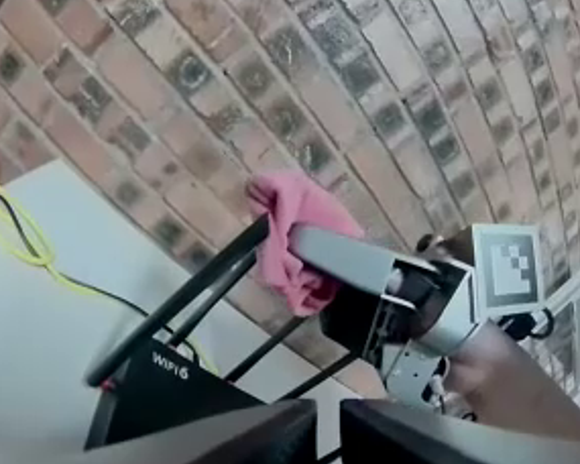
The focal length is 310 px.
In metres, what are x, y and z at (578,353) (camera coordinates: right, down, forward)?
(1.159, 0.497, 0.871)

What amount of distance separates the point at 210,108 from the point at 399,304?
35.5 cm

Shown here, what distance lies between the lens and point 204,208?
0.467 metres

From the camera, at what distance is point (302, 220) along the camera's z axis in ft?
0.727

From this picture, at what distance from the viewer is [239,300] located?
0.545 metres

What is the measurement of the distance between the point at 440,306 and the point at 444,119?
39.1 centimetres

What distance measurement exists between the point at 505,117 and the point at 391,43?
0.261 meters

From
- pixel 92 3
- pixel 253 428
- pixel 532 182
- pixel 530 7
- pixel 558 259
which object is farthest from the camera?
pixel 558 259

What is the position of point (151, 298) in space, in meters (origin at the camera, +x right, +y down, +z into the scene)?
(-0.184, 0.086, 0.392)

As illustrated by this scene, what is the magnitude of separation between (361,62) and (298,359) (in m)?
0.556

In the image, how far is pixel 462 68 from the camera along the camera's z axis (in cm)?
41.7

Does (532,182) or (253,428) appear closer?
(253,428)

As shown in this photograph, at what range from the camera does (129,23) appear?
34.6cm

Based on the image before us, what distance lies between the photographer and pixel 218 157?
17.26 inches

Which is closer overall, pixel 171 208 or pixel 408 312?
pixel 408 312

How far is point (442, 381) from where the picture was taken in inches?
8.24

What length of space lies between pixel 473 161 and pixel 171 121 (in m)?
0.500

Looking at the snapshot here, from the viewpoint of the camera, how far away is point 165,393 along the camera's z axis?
24.8 cm

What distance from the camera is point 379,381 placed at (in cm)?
71.2

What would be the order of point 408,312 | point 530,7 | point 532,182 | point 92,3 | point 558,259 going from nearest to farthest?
point 408,312 → point 92,3 → point 530,7 → point 532,182 → point 558,259

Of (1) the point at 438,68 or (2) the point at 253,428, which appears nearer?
(2) the point at 253,428

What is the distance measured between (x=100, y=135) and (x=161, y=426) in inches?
14.90

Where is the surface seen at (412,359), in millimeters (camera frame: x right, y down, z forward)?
(85, 91, 197)
